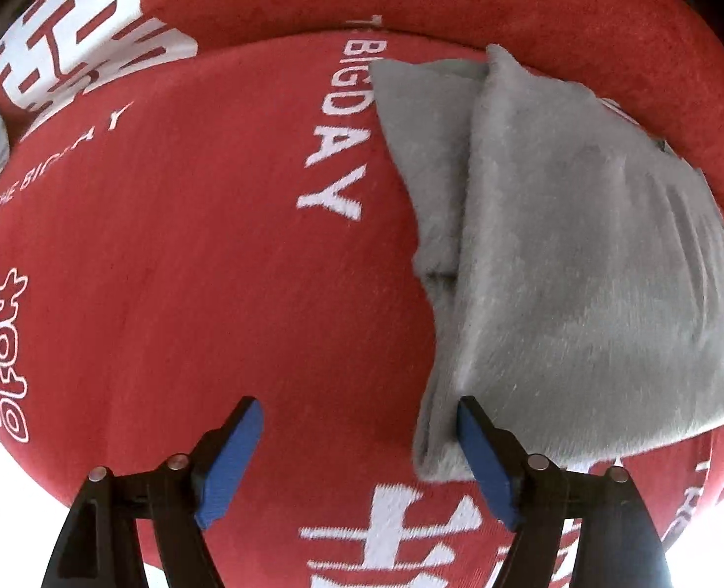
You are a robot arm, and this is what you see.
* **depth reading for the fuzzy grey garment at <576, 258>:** 12 centimeters
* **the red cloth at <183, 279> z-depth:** 17 centimeters
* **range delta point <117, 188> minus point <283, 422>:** 3 centimeters
